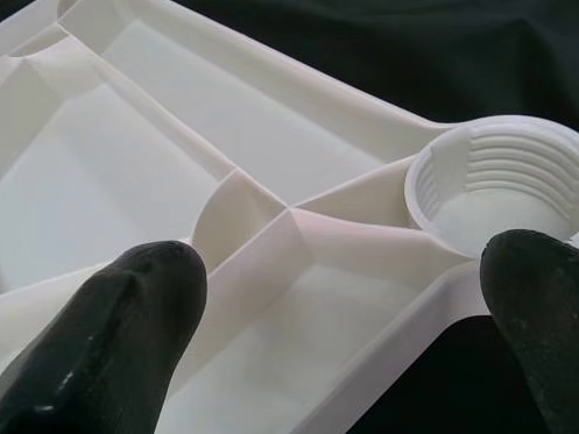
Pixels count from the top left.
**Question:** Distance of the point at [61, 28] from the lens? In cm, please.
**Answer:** 30.0 cm

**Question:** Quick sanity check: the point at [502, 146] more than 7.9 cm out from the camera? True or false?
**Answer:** True

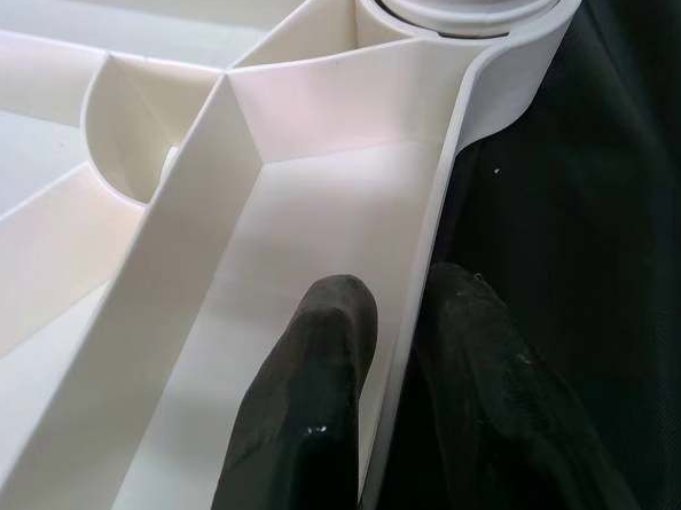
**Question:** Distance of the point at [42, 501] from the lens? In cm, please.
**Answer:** 9.5 cm

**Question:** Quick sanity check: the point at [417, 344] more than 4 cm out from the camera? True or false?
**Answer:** True

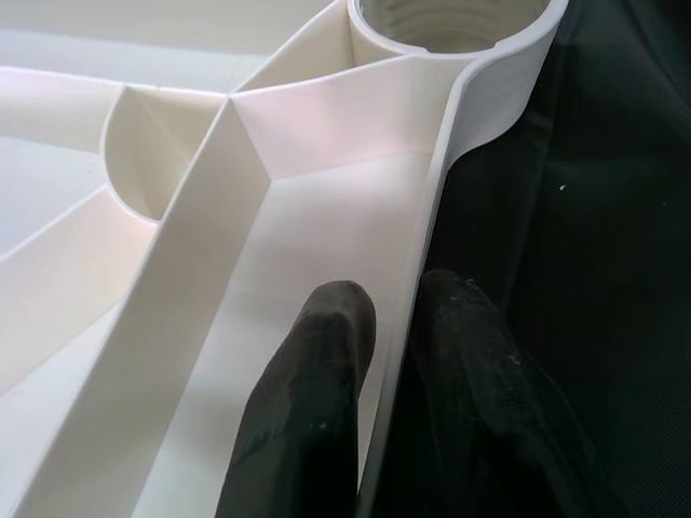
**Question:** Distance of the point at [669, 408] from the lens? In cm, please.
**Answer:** 9.2 cm

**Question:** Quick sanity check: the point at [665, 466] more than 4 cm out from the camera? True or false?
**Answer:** True

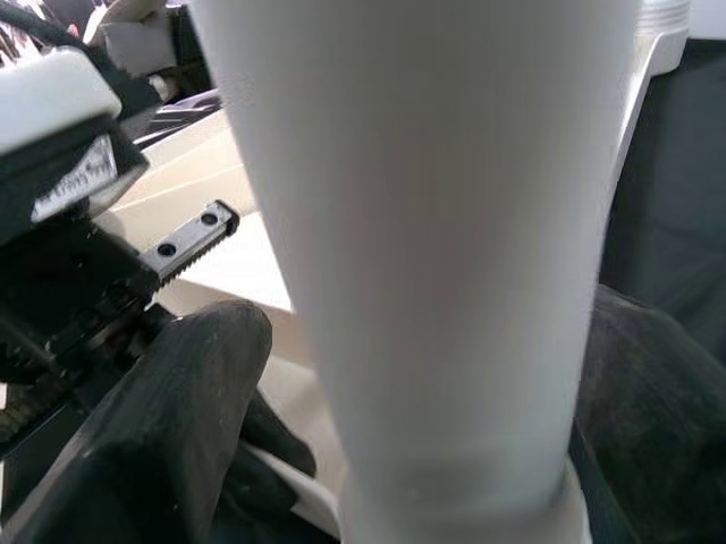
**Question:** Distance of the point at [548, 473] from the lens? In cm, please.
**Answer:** 7.5 cm

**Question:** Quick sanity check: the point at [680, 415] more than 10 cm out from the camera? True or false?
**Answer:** False

